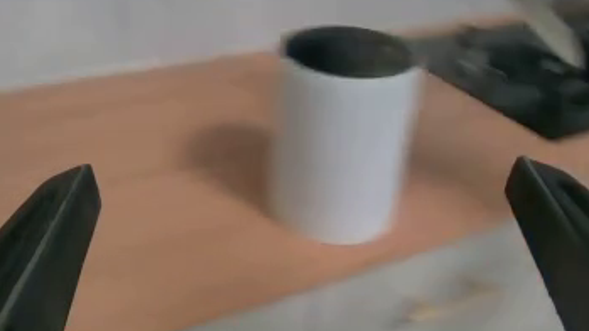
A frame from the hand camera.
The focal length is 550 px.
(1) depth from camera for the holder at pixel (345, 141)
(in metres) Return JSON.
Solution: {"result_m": 0.541}
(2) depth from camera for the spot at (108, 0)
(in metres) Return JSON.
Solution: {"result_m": 0.913}
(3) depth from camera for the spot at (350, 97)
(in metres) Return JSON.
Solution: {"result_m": 0.516}
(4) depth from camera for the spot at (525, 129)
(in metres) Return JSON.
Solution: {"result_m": 0.887}
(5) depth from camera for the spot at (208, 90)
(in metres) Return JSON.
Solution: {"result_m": 0.915}
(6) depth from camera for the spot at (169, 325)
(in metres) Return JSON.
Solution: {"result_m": 0.498}
